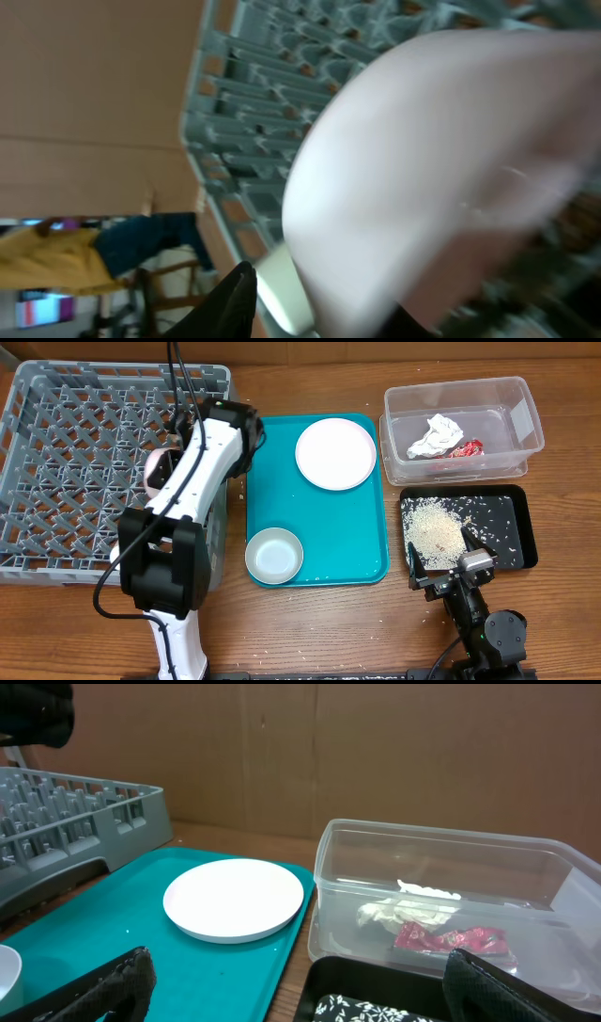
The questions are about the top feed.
Q1. So if I just push forward from here, do I pass within 30 millimetres of the rack at (254,112)? Reply YES or NO.
A1. NO

Q2. How far must you still advance to be level with the rack at (254,112)?
A2. 361 millimetres

